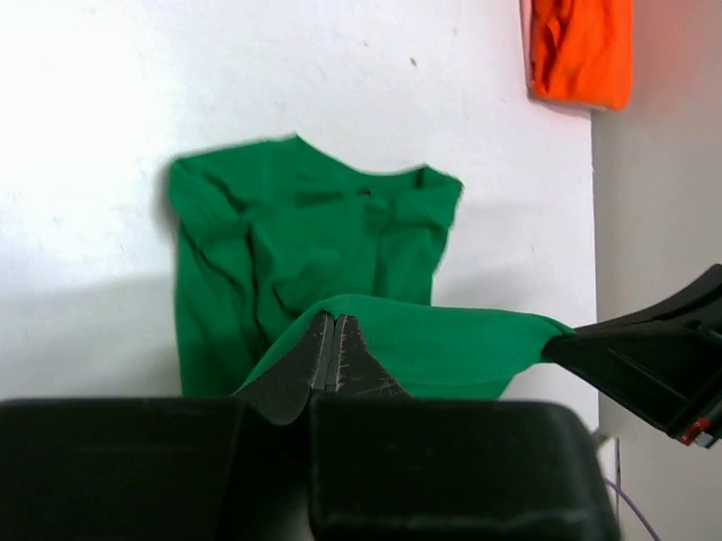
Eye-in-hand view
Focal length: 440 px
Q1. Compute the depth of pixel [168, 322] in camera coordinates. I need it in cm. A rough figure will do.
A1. 24

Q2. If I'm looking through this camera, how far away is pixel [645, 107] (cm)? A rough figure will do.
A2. 59

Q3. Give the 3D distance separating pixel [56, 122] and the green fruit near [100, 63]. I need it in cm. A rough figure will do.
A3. not in the image

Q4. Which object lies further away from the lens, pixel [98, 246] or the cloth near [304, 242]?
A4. cloth near [304, 242]

